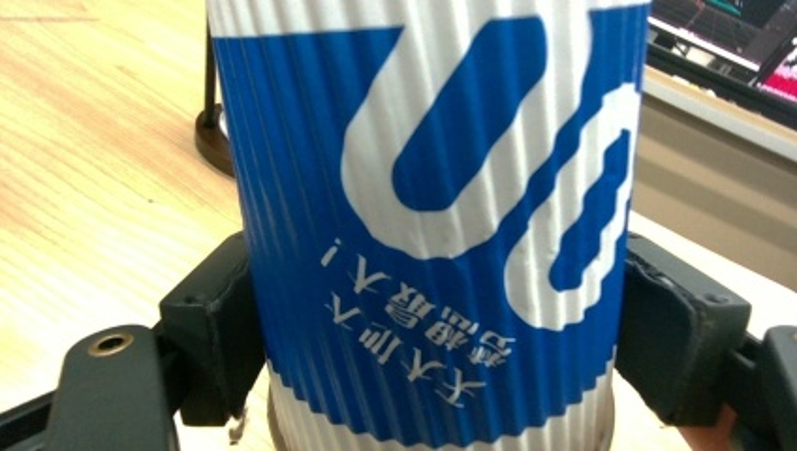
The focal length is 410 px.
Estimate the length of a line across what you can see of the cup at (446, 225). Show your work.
Real size ≈ 5.6 cm
Edges: (245, 225), (626, 225)
Size in pixels = 626 - 245 = 381 px
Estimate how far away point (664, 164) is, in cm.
136.3
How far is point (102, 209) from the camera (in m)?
0.198
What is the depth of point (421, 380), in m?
0.056
